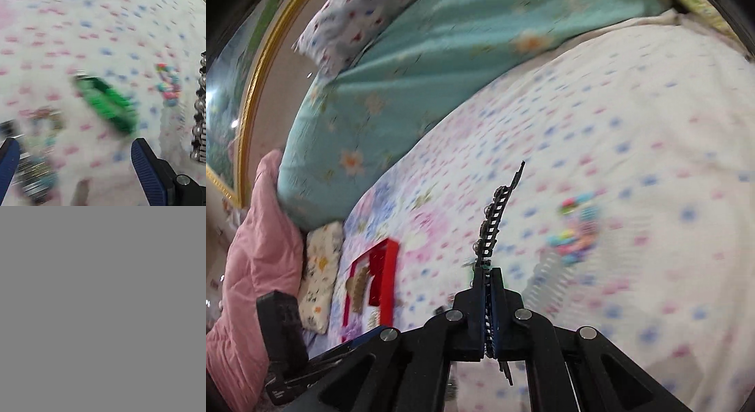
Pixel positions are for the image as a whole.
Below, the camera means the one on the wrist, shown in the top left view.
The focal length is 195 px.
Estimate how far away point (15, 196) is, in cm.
15.5
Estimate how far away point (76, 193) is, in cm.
16.8
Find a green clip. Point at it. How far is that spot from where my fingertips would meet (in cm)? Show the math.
Where the fingertips would meet: at (74, 140), depth ≈ 13.1 cm
Green clip: at (109, 104), depth ≈ 20.0 cm
Ahead = object depth − fingertip depth = 20.0 − 13.1 = 6.9 cm
Right of the fingertips ≈ 3.7 cm
Down from the fingertips ≈ -2.0 cm
Straight-line distance = √(ahead² + right² + down²) = √(6.9² + 3.7² + (-2.0)²) = 8.1 cm
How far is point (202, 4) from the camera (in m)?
0.526
